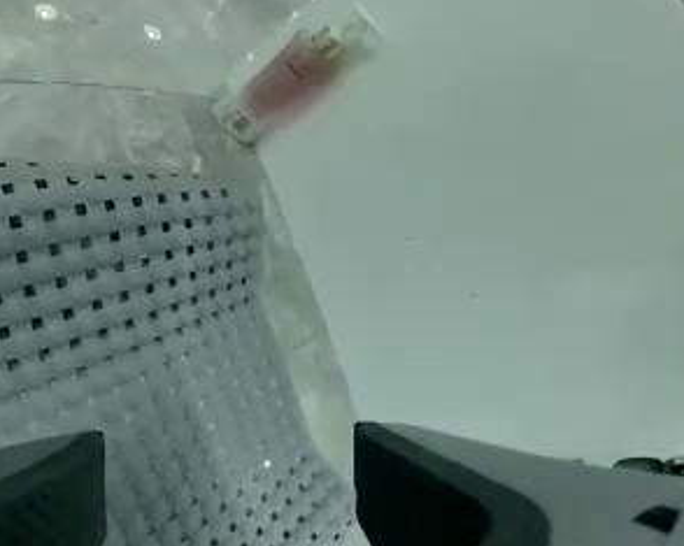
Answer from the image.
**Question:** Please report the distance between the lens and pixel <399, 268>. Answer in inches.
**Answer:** 19.2in

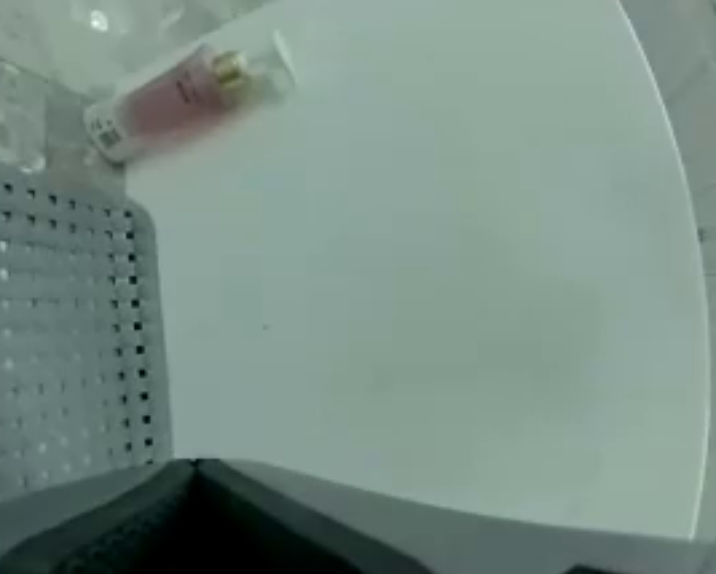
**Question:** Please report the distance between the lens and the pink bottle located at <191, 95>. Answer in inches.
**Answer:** 14.4in

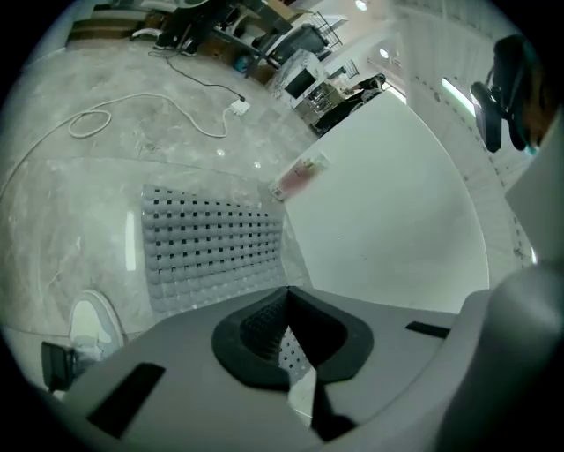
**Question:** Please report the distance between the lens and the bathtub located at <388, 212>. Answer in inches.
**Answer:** 12.2in

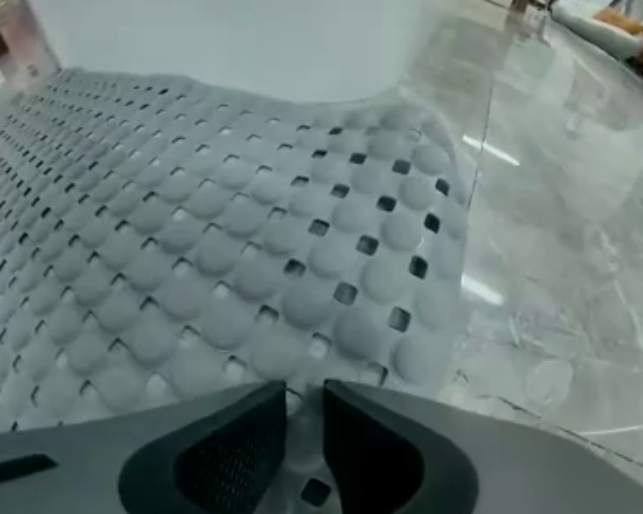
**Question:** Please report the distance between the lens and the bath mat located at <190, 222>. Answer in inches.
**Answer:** 5.5in

